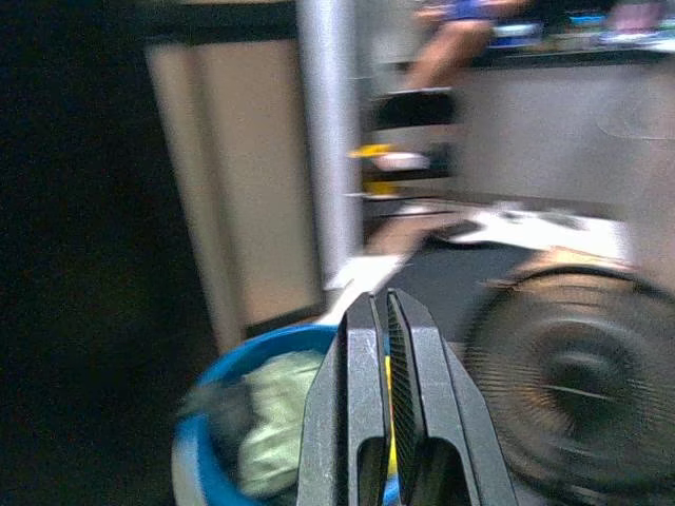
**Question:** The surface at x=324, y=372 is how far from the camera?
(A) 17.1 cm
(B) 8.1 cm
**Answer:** (B) 8.1 cm

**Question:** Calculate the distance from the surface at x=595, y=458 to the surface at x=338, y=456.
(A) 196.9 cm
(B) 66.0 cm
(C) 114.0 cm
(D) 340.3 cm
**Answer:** (B) 66.0 cm

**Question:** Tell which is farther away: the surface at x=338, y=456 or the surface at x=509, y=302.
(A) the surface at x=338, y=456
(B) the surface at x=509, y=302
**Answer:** (B) the surface at x=509, y=302

